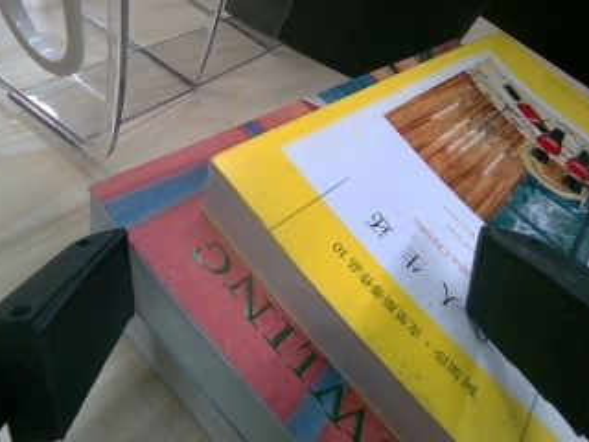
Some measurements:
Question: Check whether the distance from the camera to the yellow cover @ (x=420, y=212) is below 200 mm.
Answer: yes

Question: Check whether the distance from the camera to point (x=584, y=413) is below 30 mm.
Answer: no

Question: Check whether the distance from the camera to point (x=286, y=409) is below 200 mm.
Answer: yes

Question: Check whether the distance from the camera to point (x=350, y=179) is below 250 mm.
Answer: yes

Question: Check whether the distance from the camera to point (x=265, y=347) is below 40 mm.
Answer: no

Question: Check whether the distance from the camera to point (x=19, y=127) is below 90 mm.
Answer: no

